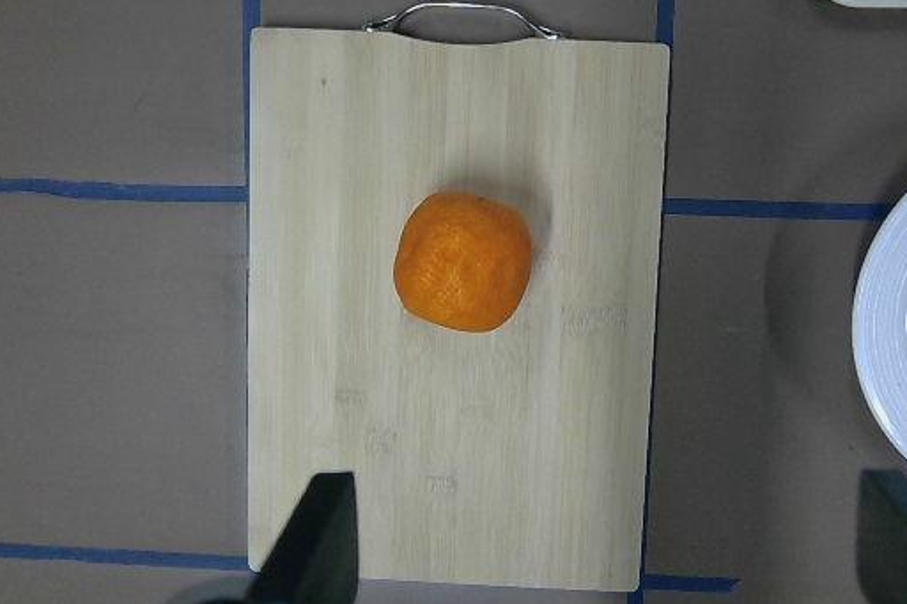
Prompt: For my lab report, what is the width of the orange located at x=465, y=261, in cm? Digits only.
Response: 7.0

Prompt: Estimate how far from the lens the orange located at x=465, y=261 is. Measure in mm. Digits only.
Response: 414

